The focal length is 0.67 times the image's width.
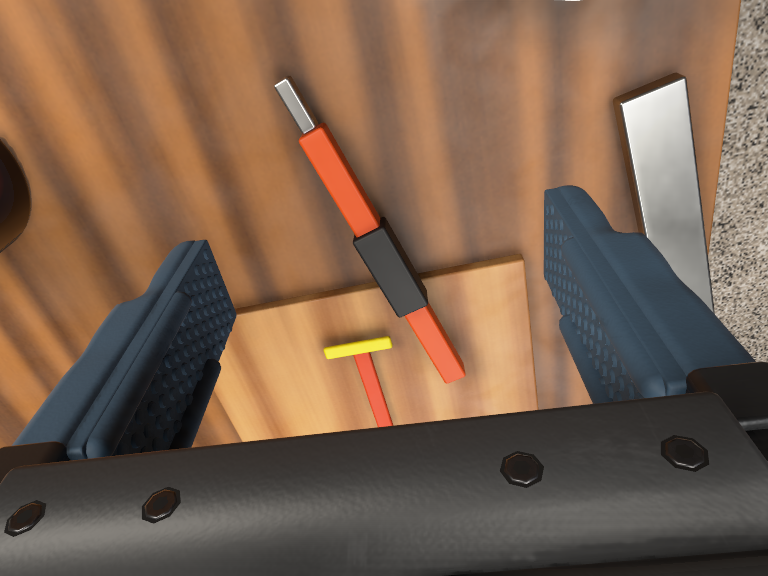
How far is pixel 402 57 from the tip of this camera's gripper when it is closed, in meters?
0.168

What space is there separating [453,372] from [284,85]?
20.9cm

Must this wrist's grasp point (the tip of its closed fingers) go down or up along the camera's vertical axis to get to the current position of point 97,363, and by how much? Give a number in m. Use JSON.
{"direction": "down", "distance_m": 0.024}

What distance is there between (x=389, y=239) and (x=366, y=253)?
1.6cm

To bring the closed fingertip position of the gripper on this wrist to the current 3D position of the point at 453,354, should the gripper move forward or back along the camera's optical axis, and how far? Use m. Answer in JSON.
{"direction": "forward", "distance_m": 0.197}

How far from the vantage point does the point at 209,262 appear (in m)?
0.149

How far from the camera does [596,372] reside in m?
0.113

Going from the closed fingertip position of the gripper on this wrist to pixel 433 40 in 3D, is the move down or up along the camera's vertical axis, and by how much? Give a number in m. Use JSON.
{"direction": "up", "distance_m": 0.120}

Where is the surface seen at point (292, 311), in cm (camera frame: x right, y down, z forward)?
(-6.2, 1.6, 35.6)

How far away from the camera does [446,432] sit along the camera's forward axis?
0.215 ft

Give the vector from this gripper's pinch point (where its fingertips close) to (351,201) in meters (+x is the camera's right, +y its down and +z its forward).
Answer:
(-0.017, -0.041, 0.147)

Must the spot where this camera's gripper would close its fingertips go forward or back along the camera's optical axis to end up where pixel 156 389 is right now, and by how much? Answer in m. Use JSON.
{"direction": "back", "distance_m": 0.041}

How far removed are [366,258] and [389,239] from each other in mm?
18

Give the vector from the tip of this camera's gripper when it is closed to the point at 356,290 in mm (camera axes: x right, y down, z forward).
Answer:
(-17, 11, 195)

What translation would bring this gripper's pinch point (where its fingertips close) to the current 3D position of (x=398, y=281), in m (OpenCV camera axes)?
(0.010, 0.005, 0.167)

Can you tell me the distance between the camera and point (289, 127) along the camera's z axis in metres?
0.297

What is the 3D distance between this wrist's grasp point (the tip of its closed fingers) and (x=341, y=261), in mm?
194

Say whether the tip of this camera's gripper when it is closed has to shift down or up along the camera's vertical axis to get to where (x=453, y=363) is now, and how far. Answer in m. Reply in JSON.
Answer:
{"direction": "down", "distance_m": 0.060}

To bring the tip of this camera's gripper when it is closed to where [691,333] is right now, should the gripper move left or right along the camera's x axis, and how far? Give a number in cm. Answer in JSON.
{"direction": "right", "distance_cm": 5.2}

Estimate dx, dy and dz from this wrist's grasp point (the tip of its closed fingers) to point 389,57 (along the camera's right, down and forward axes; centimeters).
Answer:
(0.4, -11.3, 12.3)
